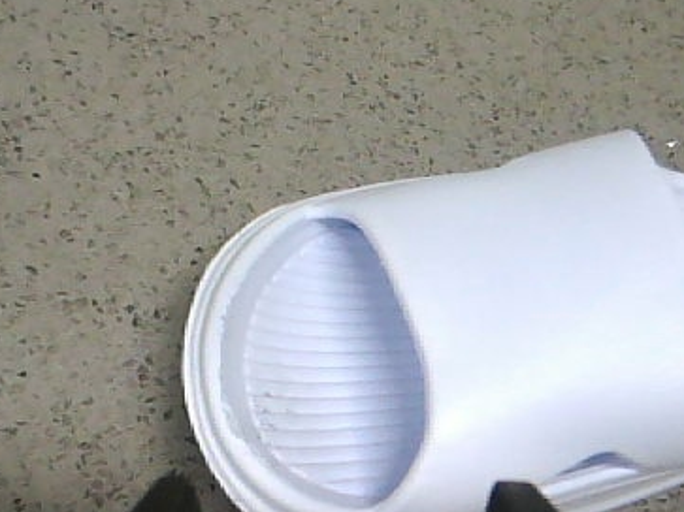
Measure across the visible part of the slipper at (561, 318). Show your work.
True size ≈ 9.3 cm
Edges: (527, 157), (602, 509)
Size in pixels = √((602 - 527)² + (509 - 157)²) = 360 px
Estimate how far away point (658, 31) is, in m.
0.36
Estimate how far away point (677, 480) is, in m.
0.25
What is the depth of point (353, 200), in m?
0.24
